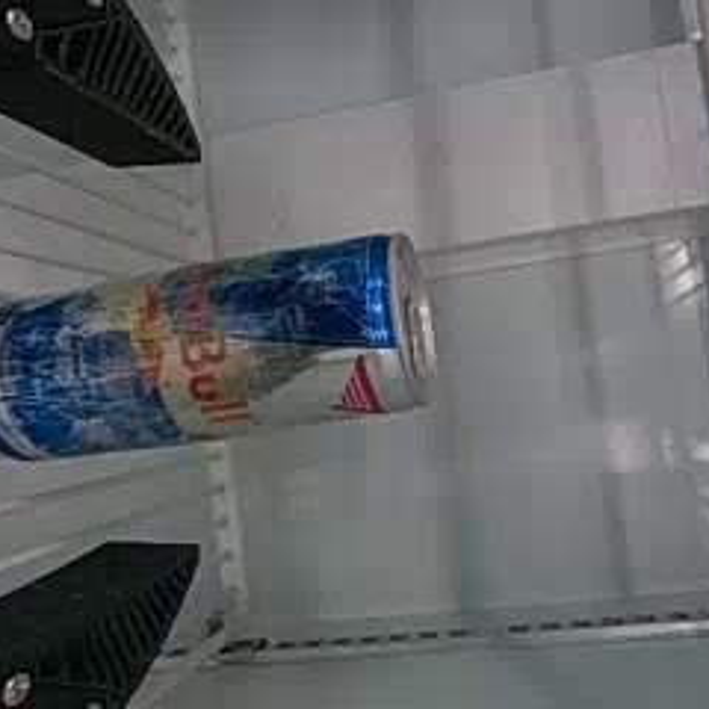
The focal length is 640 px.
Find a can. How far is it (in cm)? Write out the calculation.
Pixel: (220, 350)
Edge pixels: (182, 270), (211, 439)
Apparent span = sqrt((211 - 182)^2 + (439 - 270)^2) = 171 px
Actual span: about 4.9 cm
Depth = focal length * actual span / apparent span = 640 * 4.9 / 171 = 18.3 cm
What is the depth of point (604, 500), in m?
0.325
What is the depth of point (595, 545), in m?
0.324
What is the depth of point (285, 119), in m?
0.362
